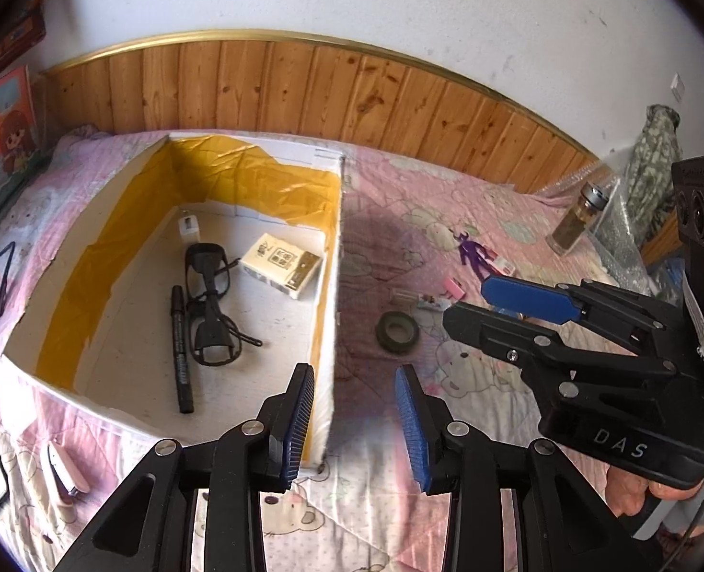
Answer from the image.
Operator: Ranking point (138,316) and point (213,108) by distance from the camera, which comes out farther?
Robot: point (213,108)
Operator: How far into the scene is point (554,88), counting from the camera?
Robot: about 44.7 centimeters
Operator: Which is closer to where the photo was taken from, point (190,167) or point (375,170)?
Robot: point (190,167)
Operator: Please estimate how far point (213,108) lies from point (375,170).
Robot: about 35.0 centimeters
Operator: I'd like the distance from the camera to point (166,123).
Robot: about 46.0 centimeters
Operator: Depth reading at point (426,339)?
Robot: about 31.3 centimeters
